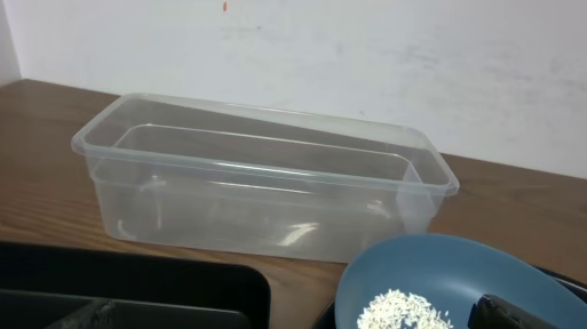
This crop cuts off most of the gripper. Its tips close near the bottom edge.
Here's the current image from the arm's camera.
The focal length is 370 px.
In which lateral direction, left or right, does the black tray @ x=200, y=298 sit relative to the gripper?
Left
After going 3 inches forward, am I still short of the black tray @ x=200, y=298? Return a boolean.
True
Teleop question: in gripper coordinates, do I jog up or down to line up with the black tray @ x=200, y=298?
Down
